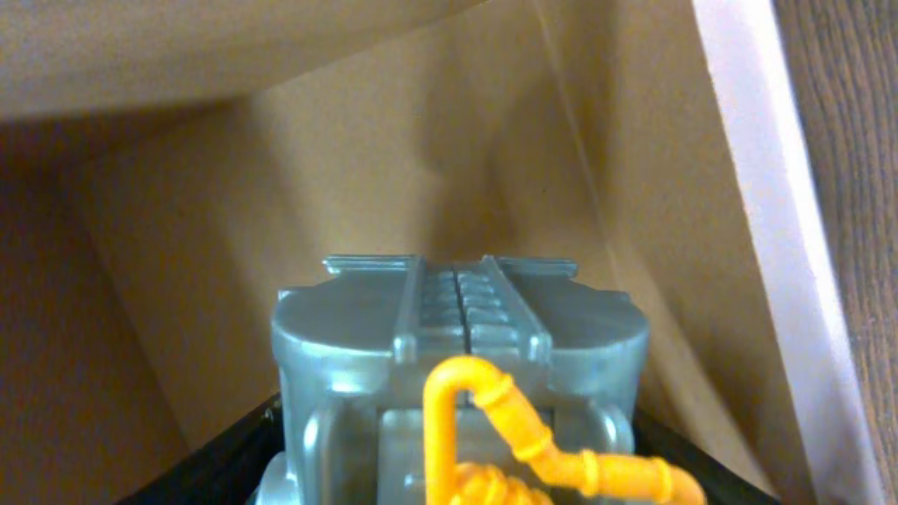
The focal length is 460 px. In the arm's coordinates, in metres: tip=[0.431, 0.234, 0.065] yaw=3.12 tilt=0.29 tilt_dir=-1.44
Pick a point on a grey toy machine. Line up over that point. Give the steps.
Grey toy machine: at (351, 455)
Where the gripper would land: (454, 317)
Error right in the image ≈ -0.011 m
Error up in the image ≈ 0.010 m (measured parallel to the ground, though from here the point appears below the landing spot)
Image right, in the arm's axes = (cos(yaw), sin(yaw)) = (cos(3.12), sin(3.12)) = (-1.000, 0.022)
Image up, in the arm's axes = (-sin(yaw), cos(yaw)) = (-0.022, -1.000)
Move = error right × image right + error up × image up = -0.011 × (-1.000, 0.022) + 0.010 × (-0.022, -1.000) = (0.011, -0.010) m
Target = tip + move = (0.431, 0.234) + (0.011, -0.010) = (0.442, 0.224) m
Distance to move = √(0.011² + (-0.010)²) = 0.015 m
Lined up before moving (within 0.02 m)? 0.015 < 0.02, so yes
